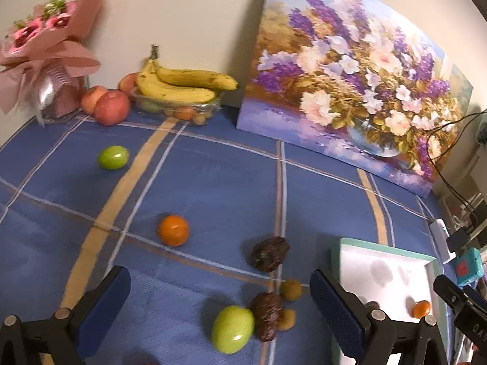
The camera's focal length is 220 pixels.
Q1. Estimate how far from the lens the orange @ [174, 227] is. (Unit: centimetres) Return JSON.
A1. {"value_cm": 24}

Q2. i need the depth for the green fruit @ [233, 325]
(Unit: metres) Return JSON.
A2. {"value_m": 0.18}

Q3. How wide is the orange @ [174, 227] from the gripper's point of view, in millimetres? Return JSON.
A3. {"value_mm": 37}

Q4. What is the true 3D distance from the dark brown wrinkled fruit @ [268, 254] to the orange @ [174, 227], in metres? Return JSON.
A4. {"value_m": 0.11}

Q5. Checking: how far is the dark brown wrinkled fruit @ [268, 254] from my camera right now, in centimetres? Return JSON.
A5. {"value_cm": 23}

